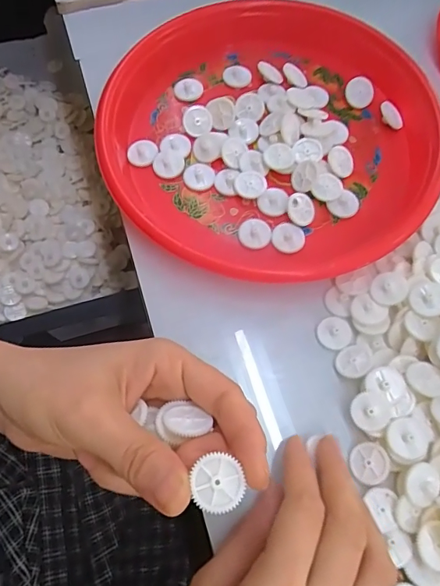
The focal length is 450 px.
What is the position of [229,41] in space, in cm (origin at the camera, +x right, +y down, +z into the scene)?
(0.8, -19.8, 35.1)

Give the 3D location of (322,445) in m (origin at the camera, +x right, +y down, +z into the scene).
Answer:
(0.055, 0.082, 0.242)

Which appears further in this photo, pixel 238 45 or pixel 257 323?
pixel 238 45

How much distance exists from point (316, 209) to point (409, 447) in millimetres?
161

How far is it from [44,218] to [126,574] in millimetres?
372

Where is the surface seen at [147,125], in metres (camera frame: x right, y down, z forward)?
(-0.055, -0.128, 0.340)

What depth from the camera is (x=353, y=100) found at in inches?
13.51

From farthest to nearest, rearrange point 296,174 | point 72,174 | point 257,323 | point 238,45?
point 72,174 > point 238,45 > point 296,174 > point 257,323

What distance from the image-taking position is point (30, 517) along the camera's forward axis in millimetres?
283

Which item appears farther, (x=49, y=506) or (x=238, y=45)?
(x=238, y=45)

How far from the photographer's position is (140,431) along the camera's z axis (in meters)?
0.19

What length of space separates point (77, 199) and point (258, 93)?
274 mm

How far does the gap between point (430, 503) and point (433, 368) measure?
0.07 meters

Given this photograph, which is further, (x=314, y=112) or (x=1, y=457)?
(x=314, y=112)

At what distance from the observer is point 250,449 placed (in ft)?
0.59

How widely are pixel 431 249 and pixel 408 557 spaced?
0.596 ft

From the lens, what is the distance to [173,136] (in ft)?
1.06

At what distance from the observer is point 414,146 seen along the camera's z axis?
0.32 metres

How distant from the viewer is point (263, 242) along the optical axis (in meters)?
0.30

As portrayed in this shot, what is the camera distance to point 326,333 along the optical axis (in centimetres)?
27.8

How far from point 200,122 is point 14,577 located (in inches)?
12.40

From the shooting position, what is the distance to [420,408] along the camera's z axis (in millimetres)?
251

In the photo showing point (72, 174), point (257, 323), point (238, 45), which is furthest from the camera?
point (72, 174)
